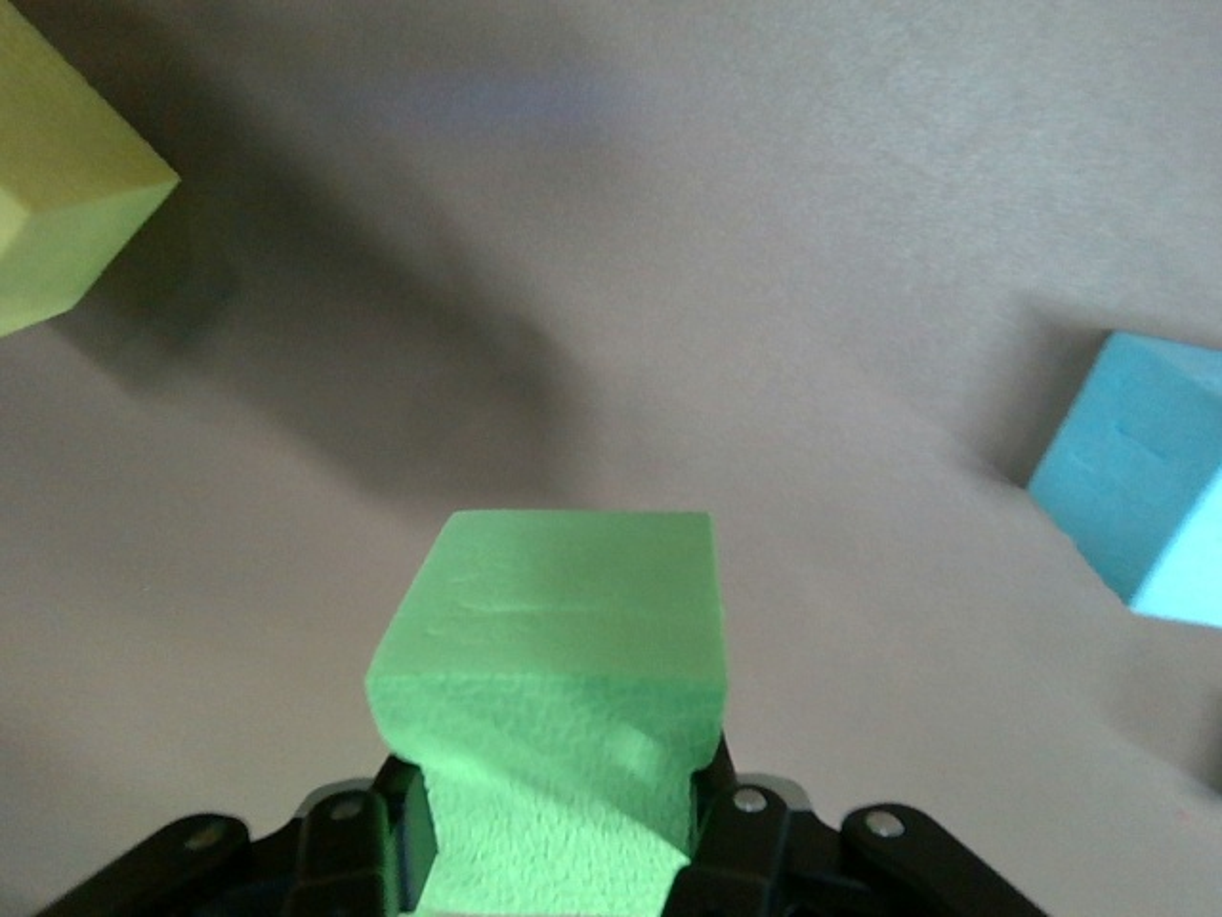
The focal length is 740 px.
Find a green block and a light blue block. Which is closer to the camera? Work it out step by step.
Green block: at (548, 667), depth ≈ 11.9 cm
Light blue block: at (1127, 478), depth ≈ 20.6 cm
Compare the depths: 11.9 < 20.6
Closer: green block
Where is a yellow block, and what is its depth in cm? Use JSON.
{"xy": [83, 180], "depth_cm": 18.2}
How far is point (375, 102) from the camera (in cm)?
20.1
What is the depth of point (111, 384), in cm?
24.6
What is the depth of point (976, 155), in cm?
20.0
